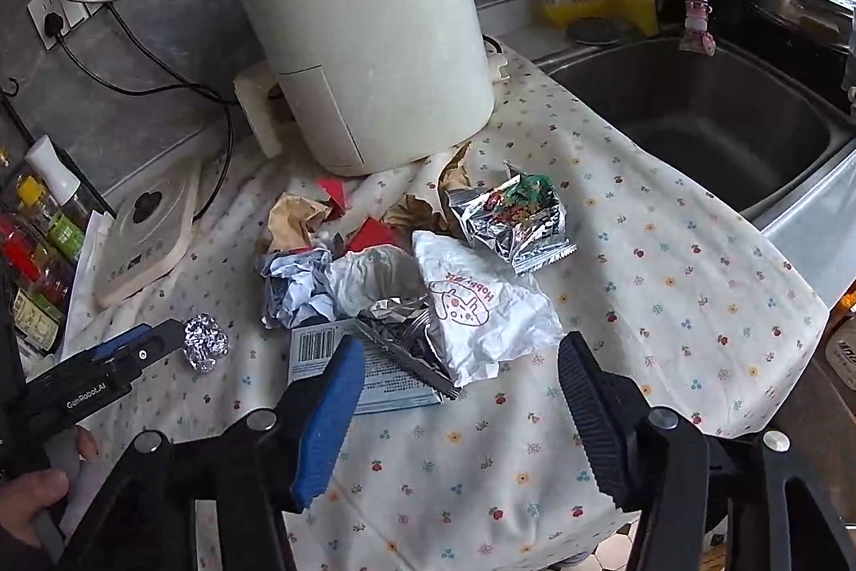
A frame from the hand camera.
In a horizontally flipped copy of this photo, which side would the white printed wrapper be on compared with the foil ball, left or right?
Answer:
Left
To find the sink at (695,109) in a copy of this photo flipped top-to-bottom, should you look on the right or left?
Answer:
Right
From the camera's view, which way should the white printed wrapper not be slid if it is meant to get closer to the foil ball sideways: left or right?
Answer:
Right
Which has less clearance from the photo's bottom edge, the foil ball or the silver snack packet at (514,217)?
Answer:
The foil ball
